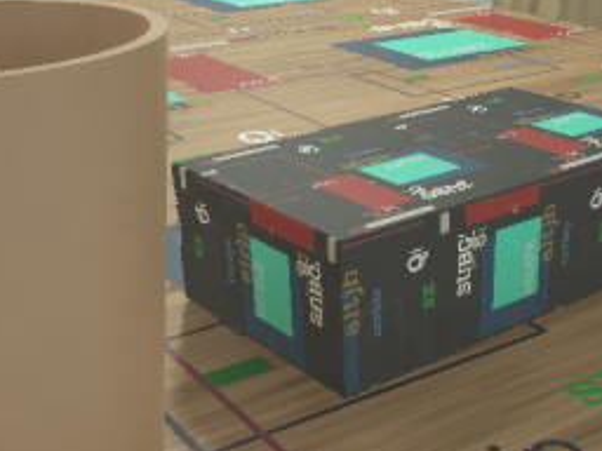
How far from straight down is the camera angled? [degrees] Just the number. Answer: 69
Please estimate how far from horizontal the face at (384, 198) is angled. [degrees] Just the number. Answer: 0
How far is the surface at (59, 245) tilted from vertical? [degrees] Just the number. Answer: 7
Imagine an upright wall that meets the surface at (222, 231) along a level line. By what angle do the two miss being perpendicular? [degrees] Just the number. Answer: 90
